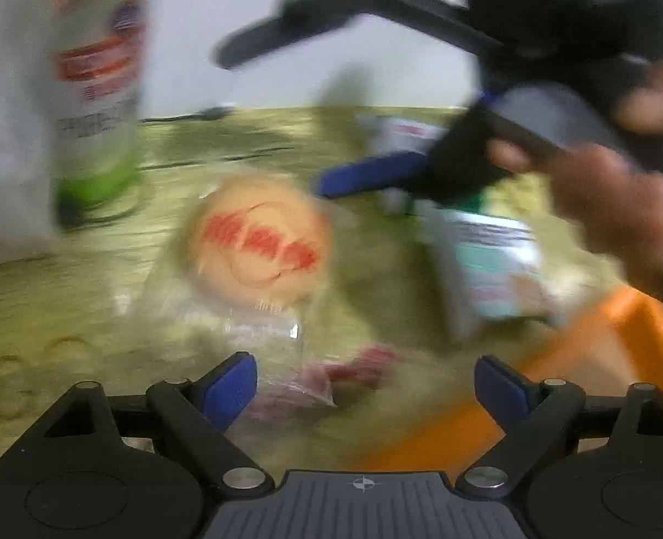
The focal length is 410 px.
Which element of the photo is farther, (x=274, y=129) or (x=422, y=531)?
(x=274, y=129)

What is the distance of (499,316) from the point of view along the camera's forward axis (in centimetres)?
22.7

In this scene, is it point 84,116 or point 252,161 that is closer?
point 84,116

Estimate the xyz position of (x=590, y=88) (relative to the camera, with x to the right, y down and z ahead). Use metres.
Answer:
(0.084, -0.060, 0.106)

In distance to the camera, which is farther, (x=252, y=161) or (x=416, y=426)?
(x=252, y=161)

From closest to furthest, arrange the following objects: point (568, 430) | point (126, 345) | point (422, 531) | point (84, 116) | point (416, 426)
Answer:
point (422, 531)
point (568, 430)
point (84, 116)
point (126, 345)
point (416, 426)

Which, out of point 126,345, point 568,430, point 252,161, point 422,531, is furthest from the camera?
point 252,161

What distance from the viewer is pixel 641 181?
91 millimetres

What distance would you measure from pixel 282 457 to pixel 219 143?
7.52 inches

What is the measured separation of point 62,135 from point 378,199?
0.660 feet

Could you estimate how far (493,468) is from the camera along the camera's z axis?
61mm

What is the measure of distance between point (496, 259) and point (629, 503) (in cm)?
21.7

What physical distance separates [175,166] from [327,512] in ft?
0.732

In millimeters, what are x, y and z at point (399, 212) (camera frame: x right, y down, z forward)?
(45, -38, 271)

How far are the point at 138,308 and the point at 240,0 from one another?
0.170m

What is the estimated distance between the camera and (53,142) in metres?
0.141

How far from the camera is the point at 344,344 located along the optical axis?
0.217 meters

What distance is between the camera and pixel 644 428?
6.9 cm

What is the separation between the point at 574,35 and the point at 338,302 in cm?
17.6

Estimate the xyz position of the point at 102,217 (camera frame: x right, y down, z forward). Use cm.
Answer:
(-12.6, -2.8, 19.8)

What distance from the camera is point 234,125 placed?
10.35 inches

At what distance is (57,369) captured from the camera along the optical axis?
0.514 feet

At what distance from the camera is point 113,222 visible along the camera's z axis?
20.0 cm
